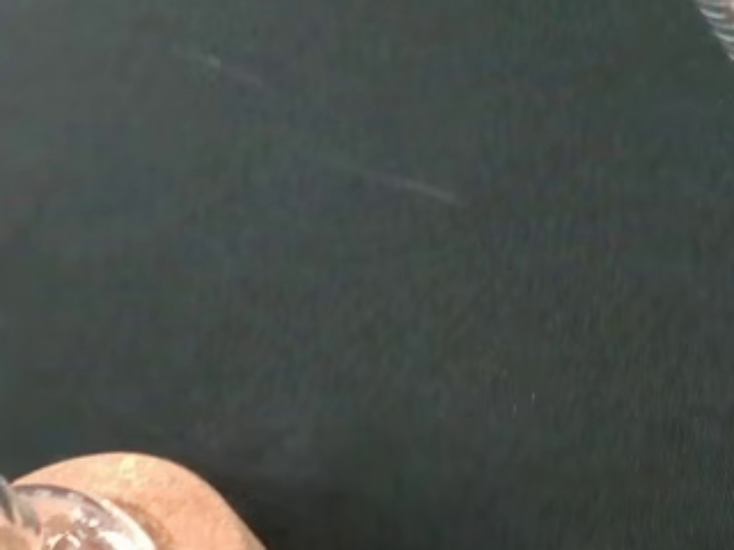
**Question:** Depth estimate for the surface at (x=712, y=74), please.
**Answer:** Somewhere near 12.7 in.

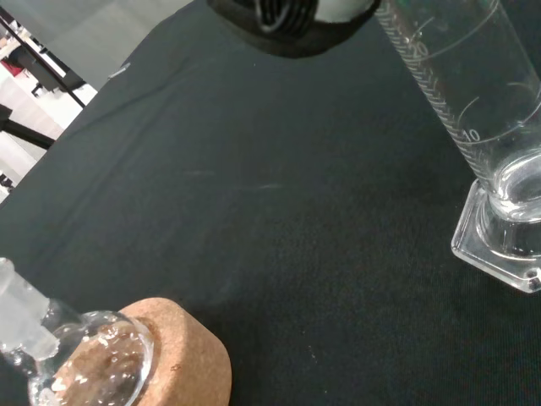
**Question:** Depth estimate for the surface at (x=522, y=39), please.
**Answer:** Somewhere near 10.2 in.

